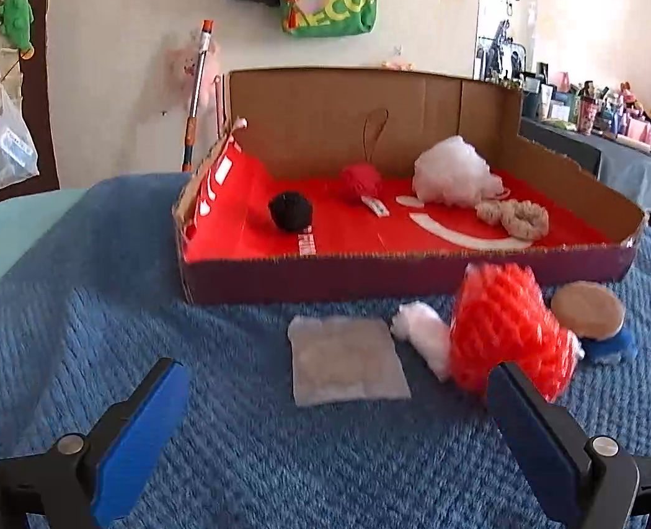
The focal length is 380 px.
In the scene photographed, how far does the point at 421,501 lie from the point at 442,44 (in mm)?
1538

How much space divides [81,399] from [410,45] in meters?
1.49

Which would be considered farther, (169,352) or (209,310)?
(209,310)

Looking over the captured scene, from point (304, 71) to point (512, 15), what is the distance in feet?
4.61

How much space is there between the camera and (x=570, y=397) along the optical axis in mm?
170

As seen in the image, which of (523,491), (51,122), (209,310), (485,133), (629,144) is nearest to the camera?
(523,491)

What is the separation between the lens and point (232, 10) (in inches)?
44.29

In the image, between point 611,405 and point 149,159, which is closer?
point 611,405

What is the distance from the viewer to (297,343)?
0.21m

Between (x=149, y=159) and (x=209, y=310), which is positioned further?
(x=149, y=159)

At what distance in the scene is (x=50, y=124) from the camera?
47.40 inches

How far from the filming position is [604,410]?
0.514 feet

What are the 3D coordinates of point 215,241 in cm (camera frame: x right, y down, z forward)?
(-7.8, -1.6, 26.5)

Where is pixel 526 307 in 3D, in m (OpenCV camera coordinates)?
(0.093, 0.020, 0.160)

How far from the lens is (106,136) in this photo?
128.4cm

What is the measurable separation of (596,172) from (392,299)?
98.4cm

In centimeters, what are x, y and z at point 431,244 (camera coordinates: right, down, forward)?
(8.9, -1.7, 31.5)

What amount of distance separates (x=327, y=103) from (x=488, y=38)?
129.5cm

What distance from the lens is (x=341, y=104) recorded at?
42.1 centimetres

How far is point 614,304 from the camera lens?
0.20 meters

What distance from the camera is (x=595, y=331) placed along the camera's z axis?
0.19 metres

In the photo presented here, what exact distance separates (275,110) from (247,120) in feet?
0.12

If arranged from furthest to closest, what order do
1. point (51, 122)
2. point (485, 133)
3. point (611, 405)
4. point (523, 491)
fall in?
point (51, 122)
point (485, 133)
point (611, 405)
point (523, 491)
